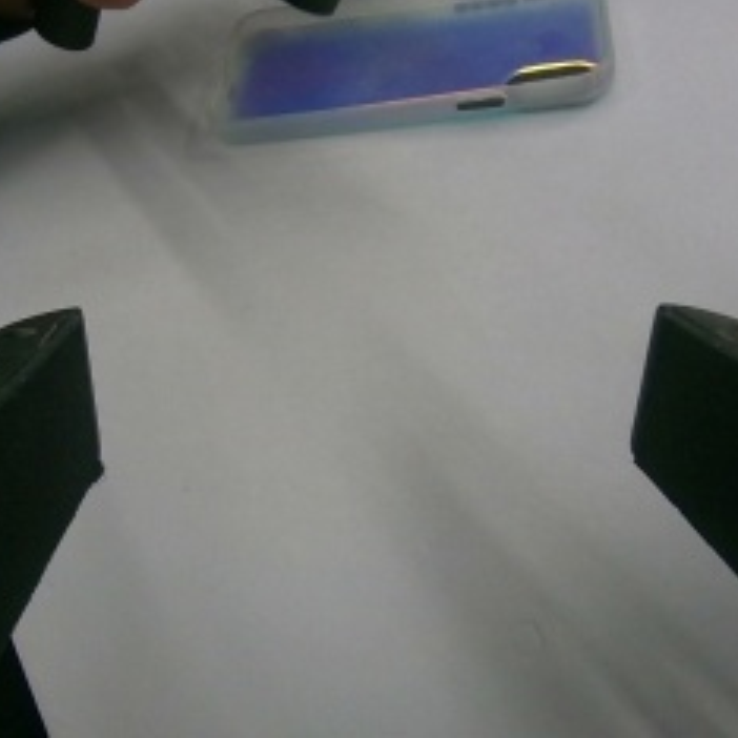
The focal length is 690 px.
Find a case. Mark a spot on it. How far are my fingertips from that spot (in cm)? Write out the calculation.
Where the fingertips would meet: pixel (371, 399), depth ≈ 11.2 cm
Case: pixel (421, 58), depth ≈ 26.3 cm
Ahead = object depth - fingertip depth = 26.3 - 11.2 = 15.1 cm
Right of the fingertips ≈ 3.1 cm
Down from the fingertips ≈ -12.2 cm
Straight-line distance = sqrt(ahead^2 + right^2 + down^2) = sqrt(15.1^2 + 3.1^2 + (-12.2)^2) = 19.7 cm
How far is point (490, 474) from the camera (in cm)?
16.6
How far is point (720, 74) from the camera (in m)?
0.221
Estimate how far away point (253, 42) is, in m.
0.300
